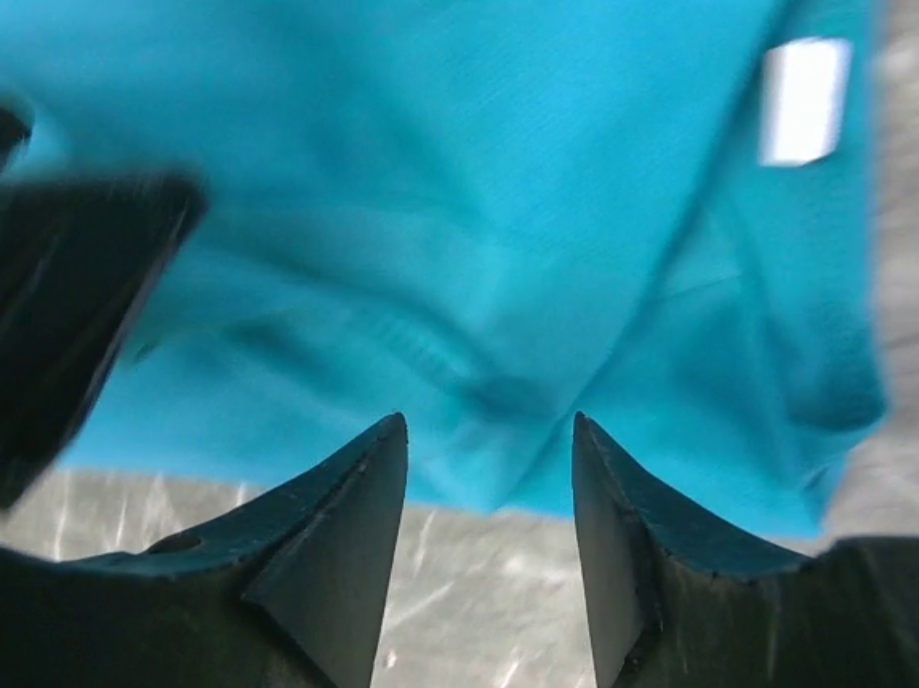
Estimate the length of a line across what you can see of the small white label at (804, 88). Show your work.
Real span ~ 2.8 cm
Endpoints: (798, 167), (809, 38)
Span in the image = sqrt((809 - 798)**2 + (167 - 38)**2) = 129 px
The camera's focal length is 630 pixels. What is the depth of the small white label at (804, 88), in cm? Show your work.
Distance = focal length * real span / span in the image = 630 * 2.8 / 129 = 13.7 cm
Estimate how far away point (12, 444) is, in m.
0.12
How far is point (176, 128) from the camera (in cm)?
18.8
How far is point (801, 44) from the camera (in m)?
0.14
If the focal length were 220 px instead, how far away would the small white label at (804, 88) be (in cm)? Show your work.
Distance = focal length * real span / span in the image = 220 * 2.8 / 129 = 4.8 cm
